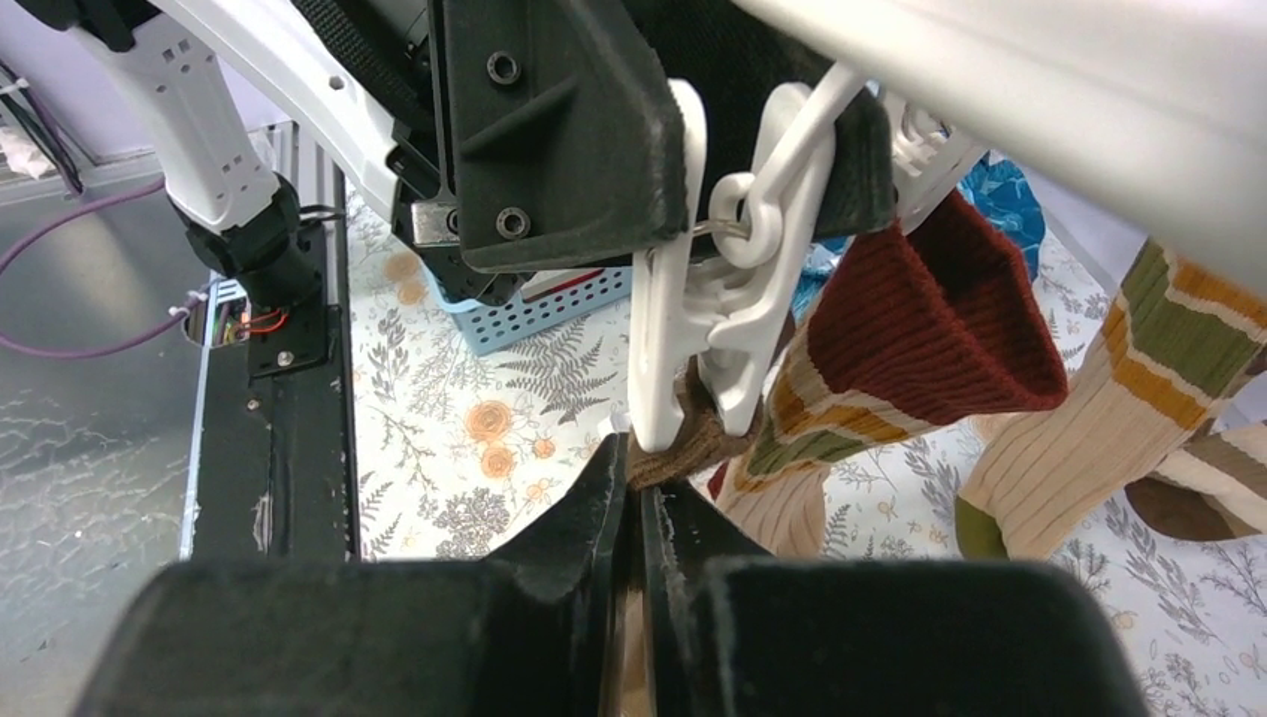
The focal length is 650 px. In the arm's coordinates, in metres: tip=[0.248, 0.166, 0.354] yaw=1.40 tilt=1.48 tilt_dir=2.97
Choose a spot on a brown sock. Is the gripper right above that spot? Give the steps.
Brown sock: at (691, 433)
Where the gripper would land: (636, 445)
Offset right in the picture: about 0.011 m
Offset up in the picture: about -0.020 m
Picture right, in the arm's axes = (cos(yaw), sin(yaw)) = (cos(1.40), sin(1.40)) = (0.170, 0.985)
Picture up, in the arm's axes = (-sin(yaw), cos(yaw)) = (-0.985, 0.170)
Move = offset right * picture right + offset up * picture up = 0.011 * (0.170, 0.985) + (-0.020) * (-0.985, 0.170) = (0.022, 0.007) m
New position = tip + move = (0.248, 0.166) + (0.022, 0.007) = (0.270, 0.173) m
Length of the move = sqrt(0.022^2 + 0.007^2) = 0.023 m
Lined up (within 0.02 m)? 0.023 >= 0.02, so no
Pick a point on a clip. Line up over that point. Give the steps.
Clip: at (702, 321)
Where the gripper would land: (636, 445)
Offset right in the picture: about 0.012 m
Offset up in the picture: about -0.015 m, after correcting for the viewing angle (in raw pixels, the point is above the landing spot)
Picture right, in the arm's axes = (cos(yaw), sin(yaw)) = (cos(1.40), sin(1.40)) = (0.170, 0.985)
Picture up, in the arm's axes = (-sin(yaw), cos(yaw)) = (-0.985, 0.170)
Move = offset right * picture right + offset up * picture up = 0.012 * (0.170, 0.985) + (-0.015) * (-0.985, 0.170) = (0.017, 0.009) m
New position = tip + move = (0.248, 0.166) + (0.017, 0.009) = (0.265, 0.175) m
Length of the move = sqrt(0.017^2 + 0.009^2) = 0.019 m
Already lined up (within 0.02 m)? 0.019 < 0.02, so yes
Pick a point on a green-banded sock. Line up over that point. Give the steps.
Green-banded sock: at (1091, 433)
Where the gripper would land: (636, 445)
Offset right in the picture: about 0.208 m
Offset up in the picture: about 0.075 m
Picture right, in the arm's axes = (cos(yaw), sin(yaw)) = (cos(1.40), sin(1.40)) = (0.170, 0.985)
Picture up, in the arm's axes = (-sin(yaw), cos(yaw)) = (-0.985, 0.170)
Move = offset right * picture right + offset up * picture up = 0.208 * (0.170, 0.985) + 0.075 * (-0.985, 0.170) = (-0.039, 0.218) m
New position = tip + move = (0.248, 0.166) + (-0.039, 0.218) = (0.209, 0.384) m
Length of the move = sqrt((-0.039)^2 + 0.218^2) = 0.221 m
Already lined up (within 0.02 m)? 0.221 >= 0.02, so no
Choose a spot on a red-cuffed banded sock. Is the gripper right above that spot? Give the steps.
Red-cuffed banded sock: at (927, 321)
Where the gripper would land: (636, 445)
Offset right in the picture: about 0.065 m
Offset up in the picture: about 0.018 m
Picture right, in the arm's axes = (cos(yaw), sin(yaw)) = (cos(1.40), sin(1.40)) = (0.170, 0.985)
Picture up, in the arm's axes = (-sin(yaw), cos(yaw)) = (-0.985, 0.170)
Move = offset right * picture right + offset up * picture up = 0.065 * (0.170, 0.985) + 0.018 * (-0.985, 0.170) = (-0.007, 0.067) m
New position = tip + move = (0.248, 0.166) + (-0.007, 0.067) = (0.241, 0.233) m
Length of the move = sqrt((-0.007)^2 + 0.067^2) = 0.067 m
Lined up (within 0.02 m)? 0.067 >= 0.02, so no
